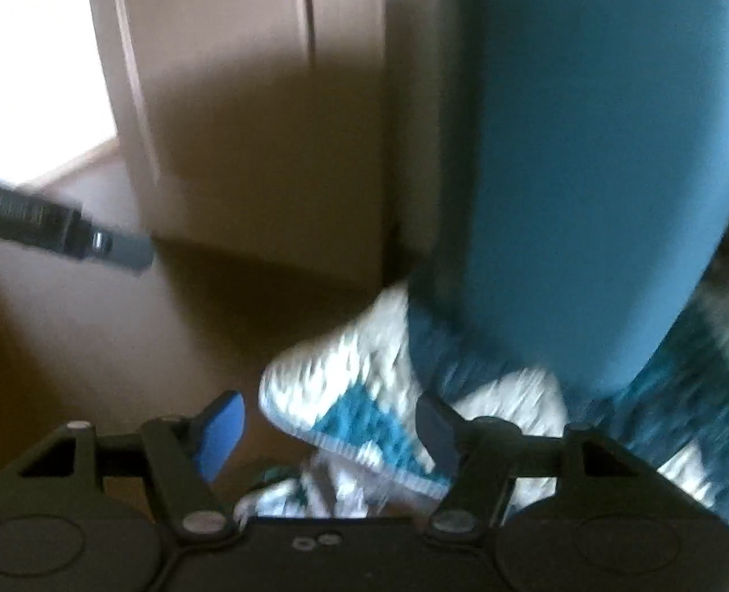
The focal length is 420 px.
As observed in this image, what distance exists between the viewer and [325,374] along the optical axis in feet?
1.222

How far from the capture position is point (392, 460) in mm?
420

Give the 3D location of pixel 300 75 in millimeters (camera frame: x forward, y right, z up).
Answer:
(691, -111, 400)

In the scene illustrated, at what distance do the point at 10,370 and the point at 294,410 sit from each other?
34.46 inches

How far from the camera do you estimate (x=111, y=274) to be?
1.031 metres

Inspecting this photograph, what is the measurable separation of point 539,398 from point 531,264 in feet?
0.342

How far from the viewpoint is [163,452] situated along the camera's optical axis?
7.3 centimetres

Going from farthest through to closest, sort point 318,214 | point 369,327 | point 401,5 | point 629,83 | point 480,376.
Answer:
point 318,214, point 401,5, point 369,327, point 480,376, point 629,83

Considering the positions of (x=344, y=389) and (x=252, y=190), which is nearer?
(x=344, y=389)

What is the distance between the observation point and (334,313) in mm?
905

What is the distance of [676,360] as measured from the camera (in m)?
0.309

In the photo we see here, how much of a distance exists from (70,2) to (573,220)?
7.141 feet

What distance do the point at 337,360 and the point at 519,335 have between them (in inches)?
6.11

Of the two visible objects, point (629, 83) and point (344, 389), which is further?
point (344, 389)

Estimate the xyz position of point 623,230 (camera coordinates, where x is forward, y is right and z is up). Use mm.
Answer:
(199, 142, 35)

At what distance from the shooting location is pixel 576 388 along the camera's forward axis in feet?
0.938

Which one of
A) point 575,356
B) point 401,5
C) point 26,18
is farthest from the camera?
point 26,18

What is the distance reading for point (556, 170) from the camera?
0.664 ft

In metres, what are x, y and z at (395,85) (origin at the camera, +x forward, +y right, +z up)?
(0.728, 0.063, 0.394)

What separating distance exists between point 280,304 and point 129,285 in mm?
435

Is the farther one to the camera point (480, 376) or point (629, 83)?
point (480, 376)

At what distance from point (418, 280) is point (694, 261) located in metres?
0.241

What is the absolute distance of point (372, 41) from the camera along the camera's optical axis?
60.5 cm
